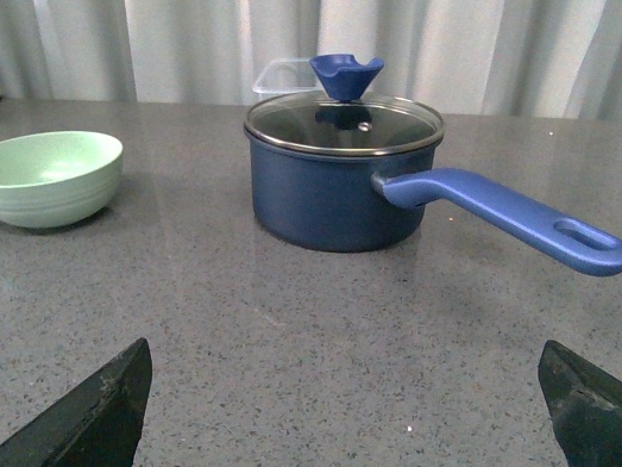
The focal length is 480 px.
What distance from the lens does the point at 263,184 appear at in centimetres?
39.8

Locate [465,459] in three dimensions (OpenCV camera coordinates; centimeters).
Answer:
(7.6, 11.0, 23.0)

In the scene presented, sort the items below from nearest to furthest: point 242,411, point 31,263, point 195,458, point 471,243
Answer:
point 195,458 < point 242,411 < point 31,263 < point 471,243

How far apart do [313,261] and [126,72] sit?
622 mm

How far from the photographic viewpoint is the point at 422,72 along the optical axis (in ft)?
2.50

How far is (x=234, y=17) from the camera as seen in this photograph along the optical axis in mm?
754

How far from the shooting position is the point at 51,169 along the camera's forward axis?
0.47 metres

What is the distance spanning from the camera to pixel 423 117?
16.56 inches

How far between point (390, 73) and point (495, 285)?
0.51 m

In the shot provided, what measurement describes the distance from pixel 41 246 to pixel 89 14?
52.3 cm

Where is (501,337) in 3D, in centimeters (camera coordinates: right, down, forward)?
(12.4, 6.8, 30.9)

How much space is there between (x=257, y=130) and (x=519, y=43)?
0.55 m

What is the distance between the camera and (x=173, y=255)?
38.6 centimetres

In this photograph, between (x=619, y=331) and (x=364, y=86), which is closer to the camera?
(x=619, y=331)

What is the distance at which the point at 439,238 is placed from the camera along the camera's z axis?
16.48 inches

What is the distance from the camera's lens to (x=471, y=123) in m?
0.73

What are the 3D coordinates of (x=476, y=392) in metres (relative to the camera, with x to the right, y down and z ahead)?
(0.094, 0.090, 0.268)

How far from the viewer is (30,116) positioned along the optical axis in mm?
727

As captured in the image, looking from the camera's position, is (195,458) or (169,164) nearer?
(195,458)

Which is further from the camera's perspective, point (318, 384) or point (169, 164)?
point (169, 164)

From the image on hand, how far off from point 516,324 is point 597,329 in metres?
0.05

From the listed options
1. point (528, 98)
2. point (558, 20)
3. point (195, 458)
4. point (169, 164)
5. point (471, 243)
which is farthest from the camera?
point (528, 98)

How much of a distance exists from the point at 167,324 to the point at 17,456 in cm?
25.4
